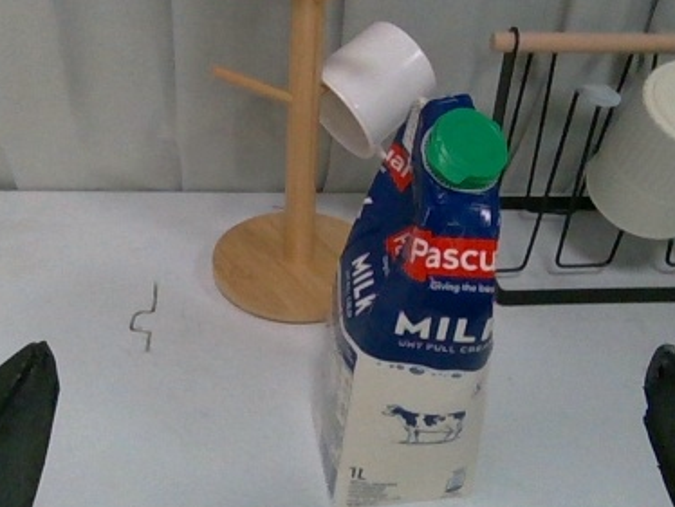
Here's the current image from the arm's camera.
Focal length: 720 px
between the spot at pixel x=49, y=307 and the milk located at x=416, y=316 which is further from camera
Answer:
the spot at pixel x=49, y=307
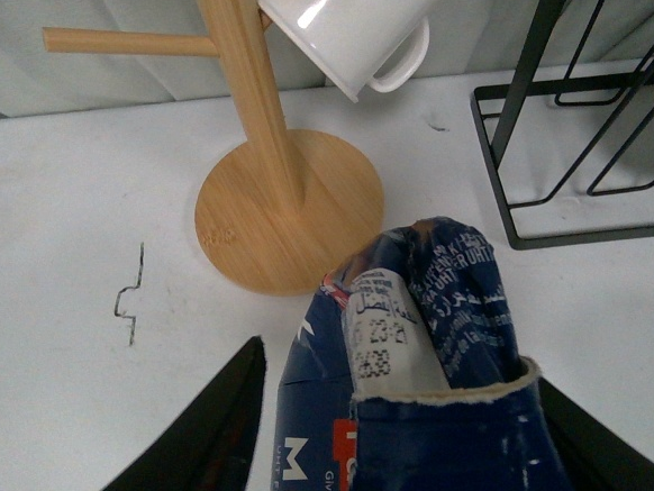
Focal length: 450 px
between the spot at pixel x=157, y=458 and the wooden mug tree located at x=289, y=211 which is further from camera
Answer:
the wooden mug tree located at x=289, y=211
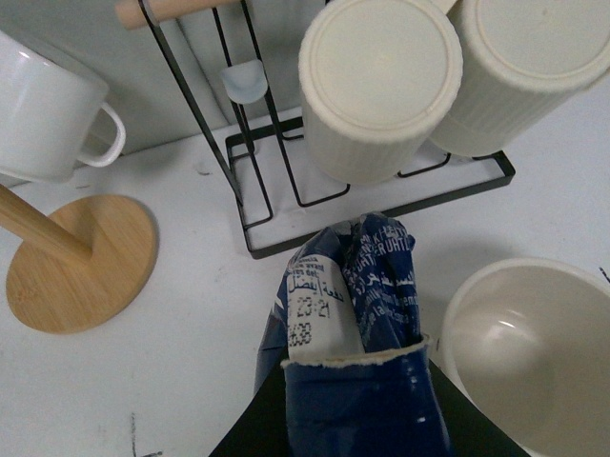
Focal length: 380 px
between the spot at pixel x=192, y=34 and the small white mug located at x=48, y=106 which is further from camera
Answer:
the spot at pixel x=192, y=34
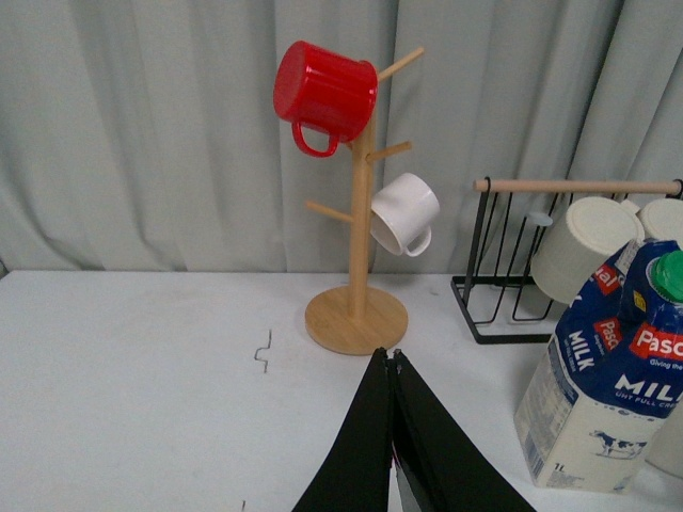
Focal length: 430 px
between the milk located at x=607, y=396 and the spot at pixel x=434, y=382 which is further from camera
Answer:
the spot at pixel x=434, y=382
